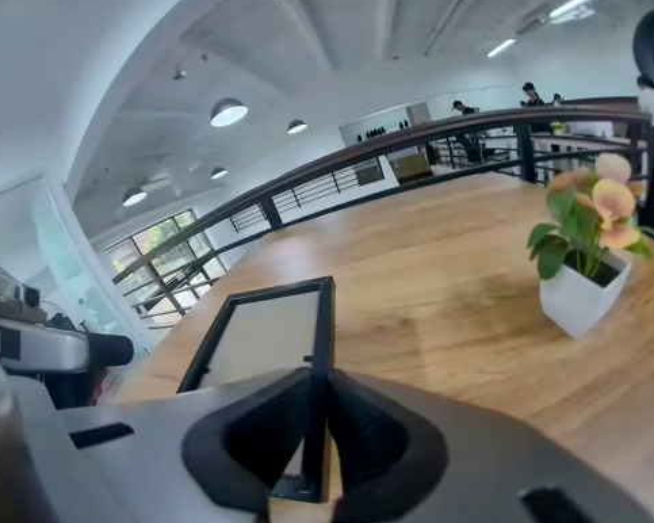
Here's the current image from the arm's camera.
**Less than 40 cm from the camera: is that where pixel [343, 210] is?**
Nope.

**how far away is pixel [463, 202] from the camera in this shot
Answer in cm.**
Around 47.1 cm.

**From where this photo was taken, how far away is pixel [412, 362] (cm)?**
Around 17.6 cm.

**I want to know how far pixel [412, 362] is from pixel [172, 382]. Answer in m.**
Around 0.347 m.

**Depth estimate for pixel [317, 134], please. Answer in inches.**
Around 213.4 in.

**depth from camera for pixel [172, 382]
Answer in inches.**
Around 9.6 in.

